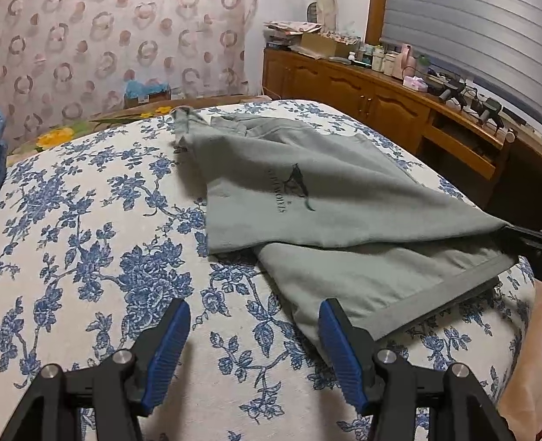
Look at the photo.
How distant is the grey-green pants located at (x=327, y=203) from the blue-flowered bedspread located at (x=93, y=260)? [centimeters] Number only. 17.5
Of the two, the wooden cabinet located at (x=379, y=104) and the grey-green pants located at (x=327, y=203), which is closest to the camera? grey-green pants
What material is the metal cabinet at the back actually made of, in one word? Wood
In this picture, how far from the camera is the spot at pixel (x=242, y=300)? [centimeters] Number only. 14.6
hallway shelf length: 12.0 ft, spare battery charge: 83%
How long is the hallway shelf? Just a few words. 12.0 ft
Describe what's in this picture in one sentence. A grey-green garment lies on a white cover with blue flowers, with blue-padded gripper fingers in front and a cluttered wooden cabinet behind.
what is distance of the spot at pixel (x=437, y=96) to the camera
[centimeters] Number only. 112.7
